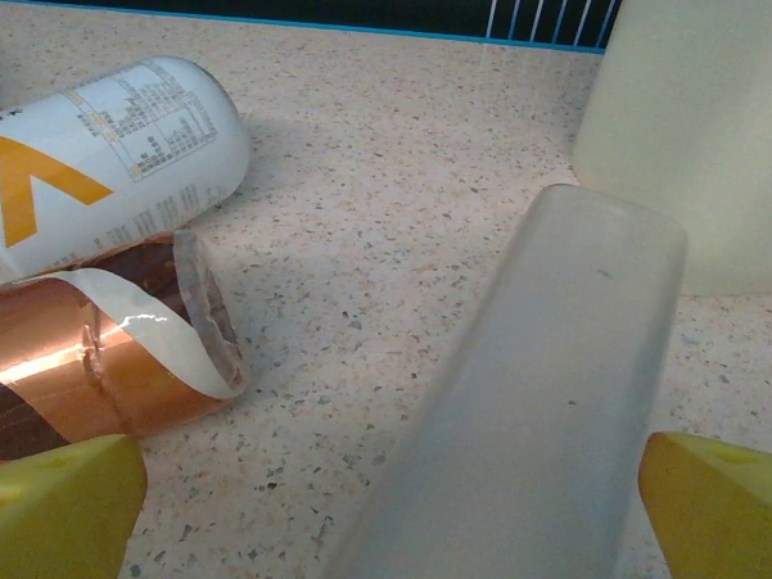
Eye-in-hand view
(1) If you index the photo as a matrix with rows counted from the top, does the white-labelled bottle near (x=99, y=155) sit in an earlier row than the copper-brown bottle near (x=86, y=361)?
A: yes
B: no
Solution: A: yes
(2) If I nudge the copper-brown bottle near (x=86, y=361) horizontally to increase its separation from the gripper, does it move left or right?
A: left
B: right
Solution: A: left
(3) Would the copper-brown bottle near (x=86, y=361) be left of centre in a horizontally flipped copy of this image?
A: yes
B: no
Solution: B: no
